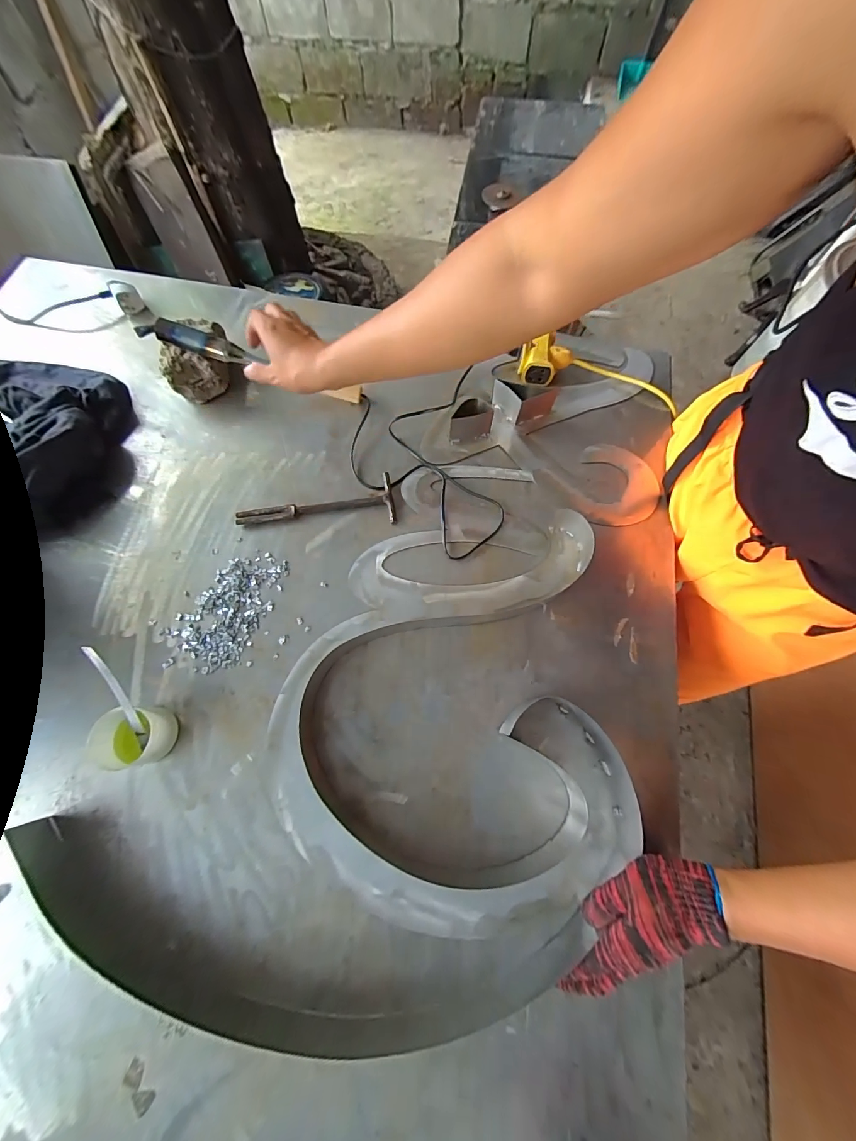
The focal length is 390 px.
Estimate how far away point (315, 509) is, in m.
0.55
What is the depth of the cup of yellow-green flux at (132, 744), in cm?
44.0
